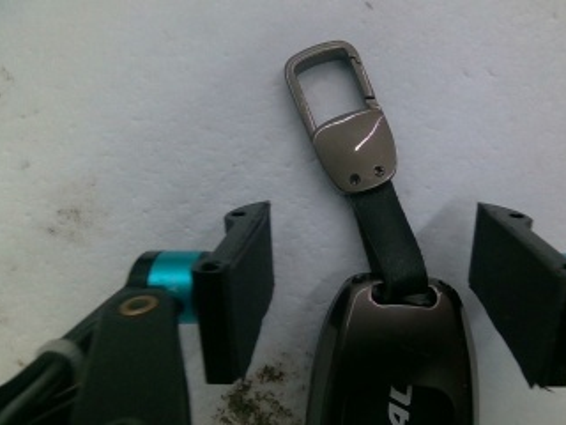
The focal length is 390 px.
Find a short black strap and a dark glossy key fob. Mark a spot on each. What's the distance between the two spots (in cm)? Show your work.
Short black strap: pixel (395, 254), depth ≈ 9.4 cm
Dark glossy key fob: pixel (391, 367), depth ≈ 8.8 cm
Gap in the image plane ≈ 2.6 cm
Depth gap = 9.4 - 8.8 = 0.6 cm
Distance = √(gap in the image plane² + depth gap²) = √(2.6² + 0.6²) = 2.7 cm
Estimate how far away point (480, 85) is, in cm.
11.2
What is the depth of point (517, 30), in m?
0.11
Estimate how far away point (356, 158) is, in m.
0.10
